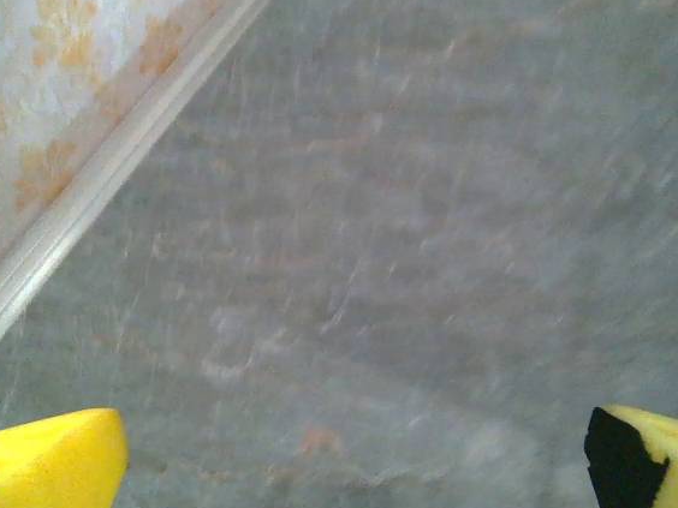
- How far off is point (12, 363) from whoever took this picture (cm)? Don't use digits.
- Twenty-four centimetres.
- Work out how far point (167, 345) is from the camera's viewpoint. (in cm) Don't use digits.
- Twenty-four centimetres.
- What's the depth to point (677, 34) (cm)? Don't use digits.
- Thirty-three centimetres.
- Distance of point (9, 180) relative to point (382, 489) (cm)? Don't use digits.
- Twenty-eight centimetres.
